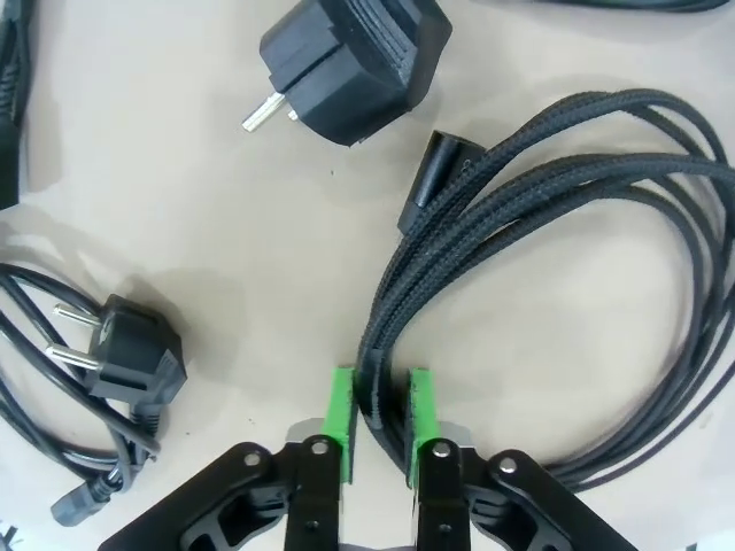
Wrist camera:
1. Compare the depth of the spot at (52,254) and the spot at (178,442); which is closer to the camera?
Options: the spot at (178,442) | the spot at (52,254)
the spot at (52,254)
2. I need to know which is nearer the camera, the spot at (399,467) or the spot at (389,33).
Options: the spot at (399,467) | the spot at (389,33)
the spot at (389,33)
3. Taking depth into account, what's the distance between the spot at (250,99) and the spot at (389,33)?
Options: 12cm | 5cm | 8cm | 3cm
5cm
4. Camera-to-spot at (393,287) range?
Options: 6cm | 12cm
12cm
